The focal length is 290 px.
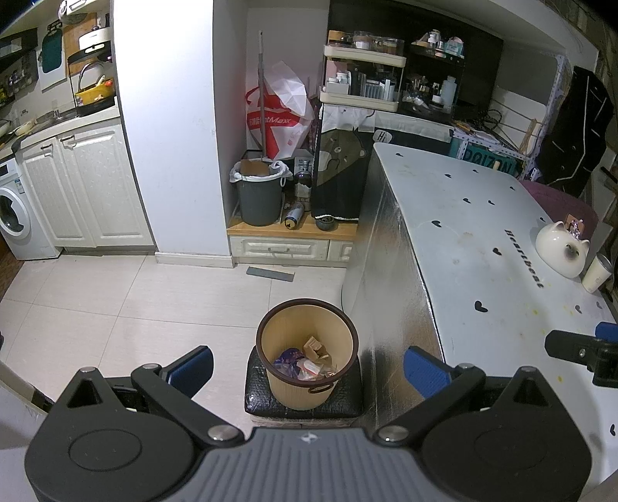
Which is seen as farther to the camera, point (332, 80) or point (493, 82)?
point (493, 82)

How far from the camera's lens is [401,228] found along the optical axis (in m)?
0.661

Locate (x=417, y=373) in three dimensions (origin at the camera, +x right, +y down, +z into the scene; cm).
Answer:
(5.0, 5.5, 11.7)

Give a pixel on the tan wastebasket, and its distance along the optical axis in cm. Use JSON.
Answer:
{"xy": [307, 359], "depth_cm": 79.6}

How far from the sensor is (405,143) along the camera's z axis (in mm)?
1170

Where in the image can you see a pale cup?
(597,272)

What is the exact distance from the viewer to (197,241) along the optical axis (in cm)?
141.9

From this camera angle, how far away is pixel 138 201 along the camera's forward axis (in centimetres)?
126.3

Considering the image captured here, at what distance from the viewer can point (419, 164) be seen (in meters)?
0.933

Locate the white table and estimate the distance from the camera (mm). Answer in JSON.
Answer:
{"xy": [483, 239], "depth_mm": 639}

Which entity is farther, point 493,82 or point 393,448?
point 493,82

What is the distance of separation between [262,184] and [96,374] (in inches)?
48.34

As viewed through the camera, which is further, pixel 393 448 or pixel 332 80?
pixel 332 80

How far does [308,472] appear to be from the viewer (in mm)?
44

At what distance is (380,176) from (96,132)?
1252 mm

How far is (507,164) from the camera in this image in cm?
111.0

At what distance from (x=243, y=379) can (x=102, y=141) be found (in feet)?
4.131

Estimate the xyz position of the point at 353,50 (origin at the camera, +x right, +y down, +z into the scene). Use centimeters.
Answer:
(17.0, -78.4, 91.8)

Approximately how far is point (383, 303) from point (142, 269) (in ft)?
4.450

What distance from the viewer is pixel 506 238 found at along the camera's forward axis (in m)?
0.661

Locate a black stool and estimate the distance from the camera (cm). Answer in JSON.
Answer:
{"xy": [347, 395], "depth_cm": 81.8}

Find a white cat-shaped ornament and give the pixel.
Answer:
[562,247]
